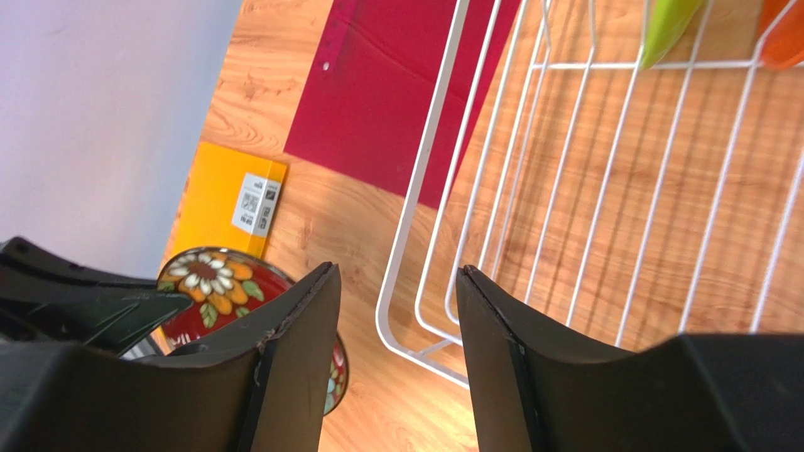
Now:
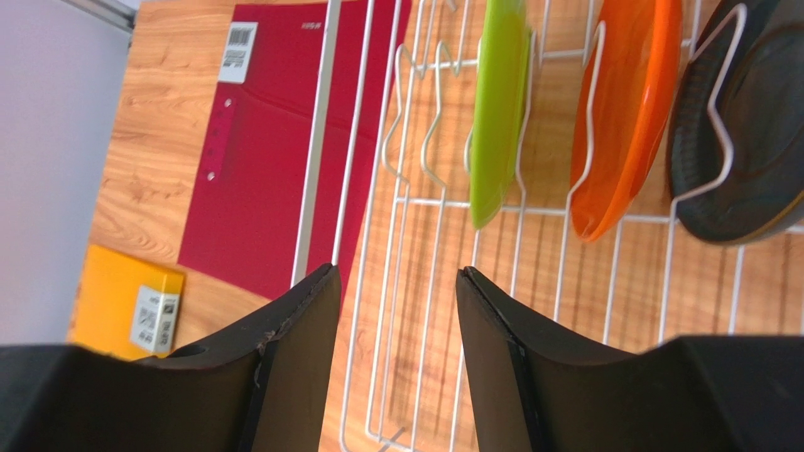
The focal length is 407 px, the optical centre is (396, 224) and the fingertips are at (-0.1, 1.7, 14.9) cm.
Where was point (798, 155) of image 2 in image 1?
out of view
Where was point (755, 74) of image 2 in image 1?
out of view
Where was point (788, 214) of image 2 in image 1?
out of view
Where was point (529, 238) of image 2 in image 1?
[688, 109]
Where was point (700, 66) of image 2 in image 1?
out of view
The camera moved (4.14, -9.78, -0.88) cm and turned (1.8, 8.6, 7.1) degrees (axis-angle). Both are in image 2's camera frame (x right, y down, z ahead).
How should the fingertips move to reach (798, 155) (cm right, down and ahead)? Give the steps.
Same point in image 1: out of view, so can't triangulate
Estimated depth ≈ 15.0 cm
Right of the camera ≈ 15.0 cm
Down from the camera ≈ -2.6 cm
From the fingertips = (right, down, depth) - fingertips = (15.0, -2.6, 15.0) - (-0.1, 1.7, 14.9) = (15.1, -4.3, 0.1) cm
Between the fingers? no
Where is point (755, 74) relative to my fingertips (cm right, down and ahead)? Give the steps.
Same point in image 1: out of view, so can't triangulate
Estimated depth ≈ 17.7 cm
Right of the camera ≈ 15.9 cm
Down from the camera ≈ -6.6 cm
From the fingertips = (right, down, depth) - fingertips = (15.9, -6.6, 17.7) - (-0.1, 1.7, 14.9) = (16.0, -8.3, 2.8) cm
Between the fingers? no
